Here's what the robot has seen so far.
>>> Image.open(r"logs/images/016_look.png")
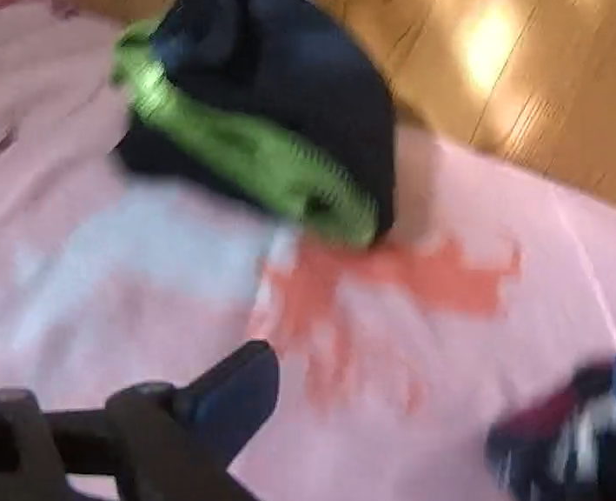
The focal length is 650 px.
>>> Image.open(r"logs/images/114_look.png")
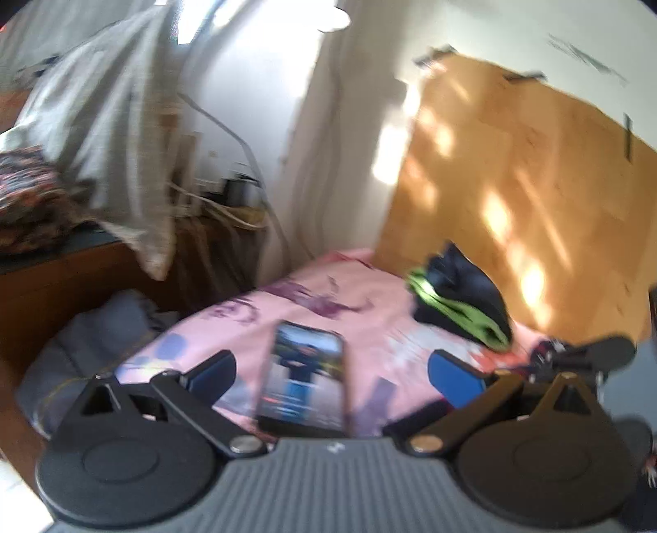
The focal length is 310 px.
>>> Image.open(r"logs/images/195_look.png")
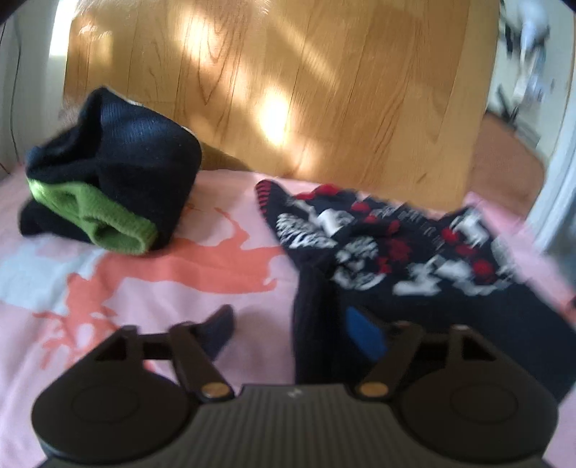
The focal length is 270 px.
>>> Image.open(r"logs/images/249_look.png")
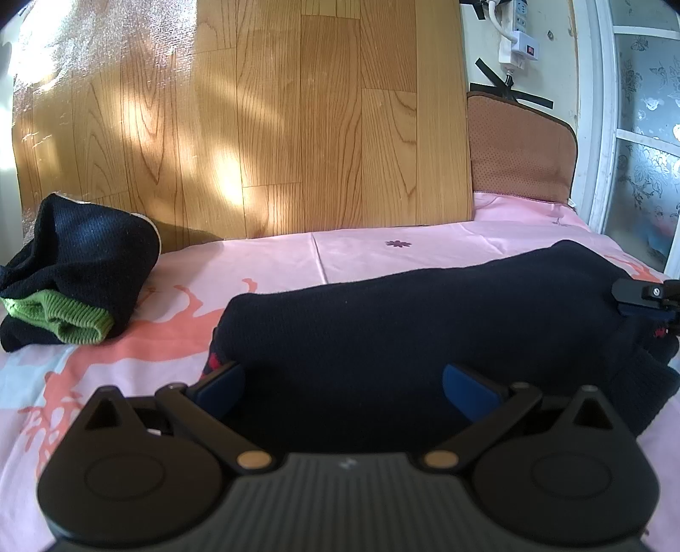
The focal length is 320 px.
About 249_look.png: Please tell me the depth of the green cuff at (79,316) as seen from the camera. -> The camera is 18.0 cm from the green cuff at (79,316).
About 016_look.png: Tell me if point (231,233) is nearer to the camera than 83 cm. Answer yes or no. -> yes
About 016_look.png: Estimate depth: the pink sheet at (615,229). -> Depth: 57.4 cm.
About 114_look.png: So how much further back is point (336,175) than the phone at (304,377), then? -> Close to 43.2 cm.
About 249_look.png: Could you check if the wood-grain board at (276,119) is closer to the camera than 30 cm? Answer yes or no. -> no
